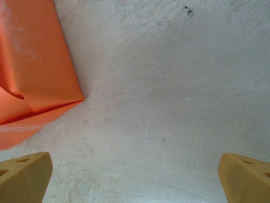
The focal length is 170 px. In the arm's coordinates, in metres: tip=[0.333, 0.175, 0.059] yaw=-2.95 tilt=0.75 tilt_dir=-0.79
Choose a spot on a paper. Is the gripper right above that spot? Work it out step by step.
Paper: pixel (38, 63)
Going straight down, the gripper lands at: (162, 149)
Gap right in the image ≈ -0.093 m
Gap up in the image ≈ 0.072 m
Image right, in the arm's axes = (cos(yaw), sin(yaw)) = (cos(-2.95), sin(-2.95)) = (-0.982, -0.190)
Image up, in the arm's axes = (-sin(yaw), cos(yaw)) = (0.190, -0.982)
Move = gap right · image right + gap up · image up = -0.093 · (-0.982, -0.190) + 0.072 · (0.190, -0.982) = (0.105, -0.053) m
New position = tip + move = (0.333, 0.175) + (0.105, -0.053) = (0.438, 0.122) m
Distance to move = √(0.105² + (-0.053)²) = 0.118 m
Lined up (within 0.02 m)? 0.118 ≥ 0.02, so no
